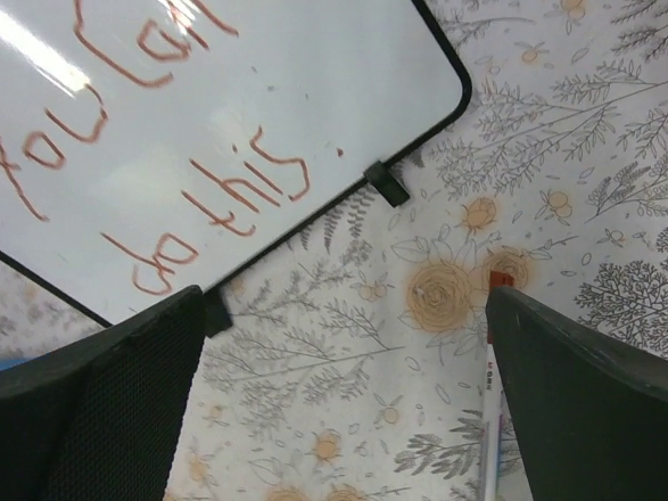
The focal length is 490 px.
Q: how far forward along the gripper's pointing direction is the whiteboard @ 134,107 relative to the finger tips
Measure in m. Format: JSON
A: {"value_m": 0.14}
Q: Is the gripper to the left of the whiteboard @ 134,107 in the image? Format: JSON
A: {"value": false}
